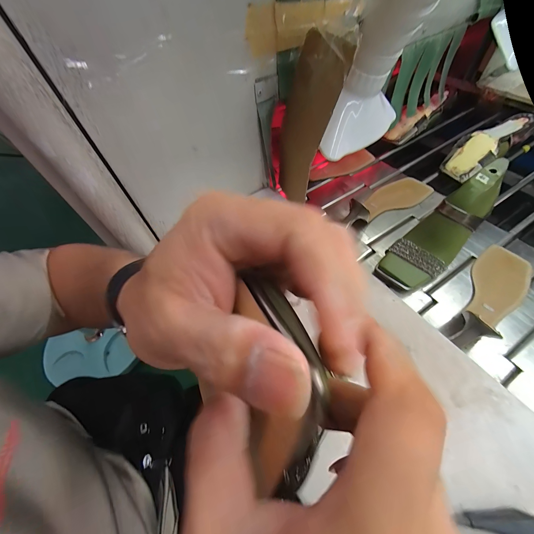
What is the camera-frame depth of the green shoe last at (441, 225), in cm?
40.1
